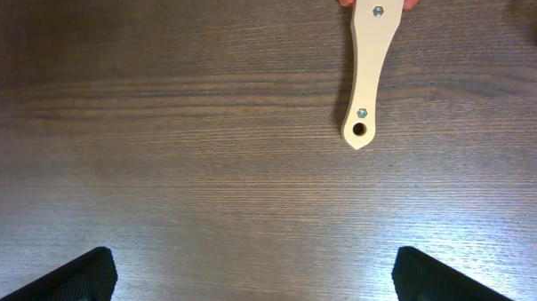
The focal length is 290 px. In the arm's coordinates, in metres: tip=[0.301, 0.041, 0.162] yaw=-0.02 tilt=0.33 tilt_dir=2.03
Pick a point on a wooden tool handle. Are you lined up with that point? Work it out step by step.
Wooden tool handle: at (378, 11)
Where the gripper would land: (280, 168)
Gap right in the picture ≈ 0.072 m
Gap up in the picture ≈ 0.126 m
Picture right, in the arm's axes = (cos(yaw), sin(yaw)) = (cos(-0.02), sin(-0.02)) = (1.000, -0.020)
Picture up, in the arm's axes = (-sin(yaw), cos(yaw)) = (0.020, 1.000)
Move = gap right × picture right + gap up × picture up = 0.072 × (1.000, -0.020) + 0.126 × (0.020, 1.000) = (0.075, 0.125) m
Goal = tip + move = (0.301, 0.041) + (0.075, 0.125) = (0.376, 0.166) m
Distance to move = √(0.075² + 0.125²) = 0.146 m
Lined up (within 0.02 m)? 0.146 ≥ 0.02, so no
